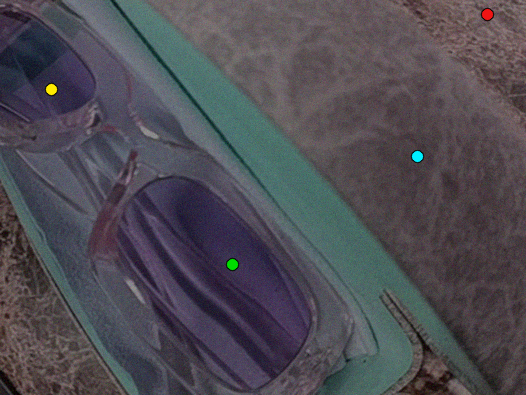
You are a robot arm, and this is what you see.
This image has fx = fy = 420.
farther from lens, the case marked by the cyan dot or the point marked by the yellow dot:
The point marked by the yellow dot.
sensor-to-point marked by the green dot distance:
3.5 inches.
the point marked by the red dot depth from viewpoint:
4.9 inches.
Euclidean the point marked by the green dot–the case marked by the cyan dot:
2.4 inches.
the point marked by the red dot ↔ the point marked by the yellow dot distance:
5.5 inches.
